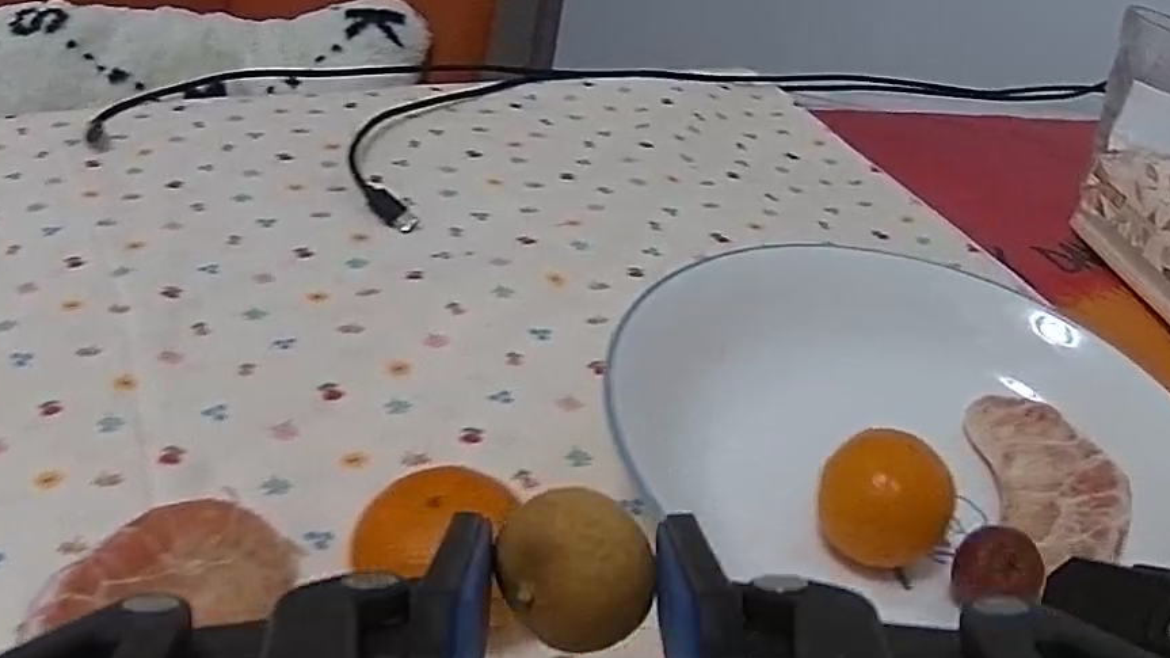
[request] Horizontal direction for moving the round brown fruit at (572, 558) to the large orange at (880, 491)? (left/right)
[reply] Right
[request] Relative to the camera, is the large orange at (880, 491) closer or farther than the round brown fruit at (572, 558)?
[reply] Farther
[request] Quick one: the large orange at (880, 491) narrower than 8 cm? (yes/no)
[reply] Yes
